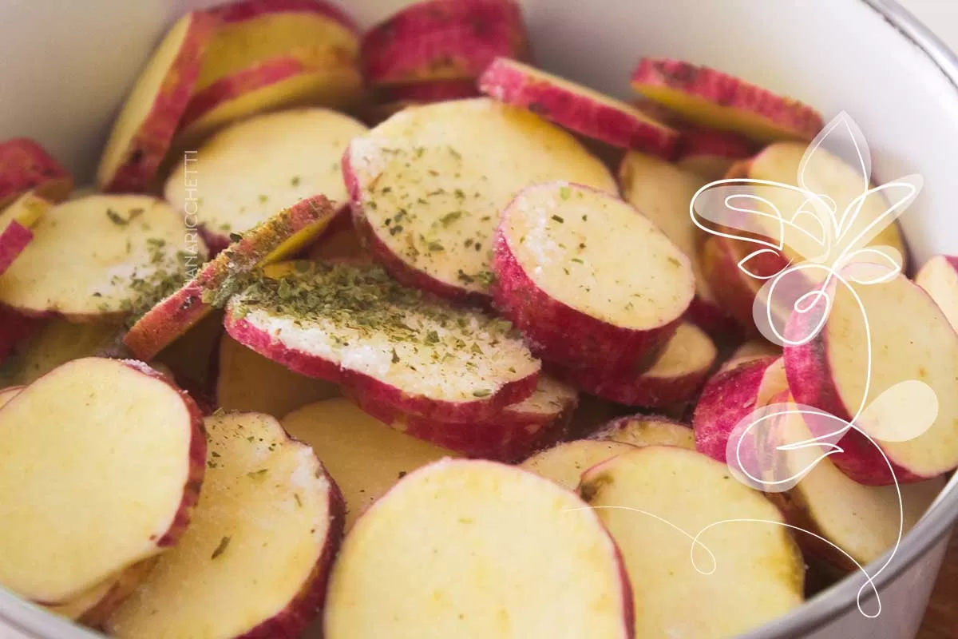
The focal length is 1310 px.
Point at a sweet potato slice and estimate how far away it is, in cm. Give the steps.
Position in the image: (383, 340)
Opposite edges: (234, 297), (536, 383)
Size in pixels = √((536 - 234)² + (383 - 297)²) = 314 px
True size ≈ 6.3 cm
Distance = focal length × true size / size in pixels = 1310 × 6.3 / 314 = 26.3 cm
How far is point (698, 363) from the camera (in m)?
0.29
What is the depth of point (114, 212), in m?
0.31
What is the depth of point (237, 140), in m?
0.33
